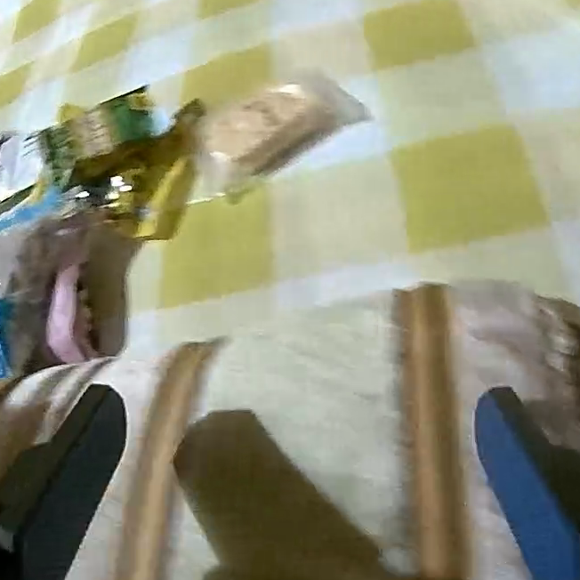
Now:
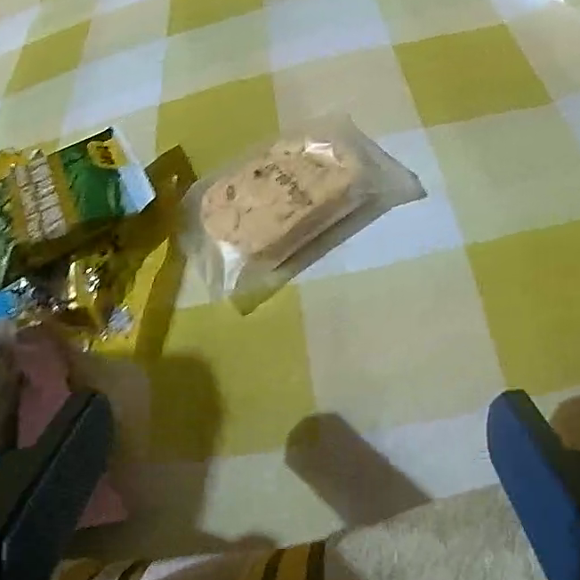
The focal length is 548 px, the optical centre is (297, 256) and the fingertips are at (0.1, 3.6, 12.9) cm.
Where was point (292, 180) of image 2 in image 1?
[269, 110]
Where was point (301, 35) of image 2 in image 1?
[294, 13]
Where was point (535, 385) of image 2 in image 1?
[434, 243]
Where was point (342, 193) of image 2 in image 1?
[302, 116]
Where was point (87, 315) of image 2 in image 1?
[125, 212]
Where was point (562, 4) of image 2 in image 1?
out of view
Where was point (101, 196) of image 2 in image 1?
[136, 126]
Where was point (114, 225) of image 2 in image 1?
[145, 146]
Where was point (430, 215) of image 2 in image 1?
[369, 130]
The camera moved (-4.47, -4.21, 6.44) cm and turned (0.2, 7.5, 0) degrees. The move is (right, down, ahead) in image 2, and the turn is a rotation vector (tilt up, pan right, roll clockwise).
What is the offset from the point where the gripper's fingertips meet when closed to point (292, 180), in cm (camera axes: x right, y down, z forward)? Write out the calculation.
Same point in image 1: (269, 110)
Lens distortion: small
With the camera's turn undone = (269, 110) rotated by (-0.2, -7.5, 0) degrees = (196, 110)
Parallax in x = 196 − 292 = -96 px
Pixels from centre = 196 − 297 = -101 px
Depth = (focal length × move right − pixels from centre × move ahead) ÷ parallax = (548 × (-4.47) − (-101) × 6.44) ÷ (-96) = (-2449.56 − (-650.44)) ÷ (-96) = -1799.12 ÷ (-96) = 18.7 cm
Right of the camera = (x − centre x) × depth ÷ focal length = (292 − 297) × 18.7 ÷ 548 = -0.2 cm
Down from the camera = (y − centre y) × depth ÷ focal length = (180 − 256) × 18.7 ÷ 548 = -2.6 cm
Offset = (right, down, depth) − fingertips = (-0.2, -2.6, 18.7) − (0.1, 3.6, 12.9) = (-0.3, -6.2, 5.8) cm
Between the fingers? no
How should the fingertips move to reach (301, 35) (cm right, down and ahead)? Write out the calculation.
Same point in image 1: (294, 13)
Lens distortion: significant, but it mostly cancels in the depth
With the camera's turn undone = (294, 13) rotated by (-0.2, -7.5, 0) degrees = (222, 13)
Parallax in x = 222 − 301 = -79 px
Pixels from centre = 222 − 297 = -75 px
Depth = (focal length × move right − pixels from centre × move ahead) ÷ parallax = (548 × (-4.47) − (-75) × 6.44) ÷ (-79) = (-2449.56 − (-483)) ÷ (-79) = -1966.56 ÷ (-79) = 24.9 cm
Right of the camera ≈ 0.2 cm
Down from the camera ≈ -10.7 cm
Offset = (right, down, depth) − fingertips = (0.2, -10.7, 24.9) − (0.1, 3.6, 12.9) = (0.1, -14.3, 12.0) cm
Between the fingers? no
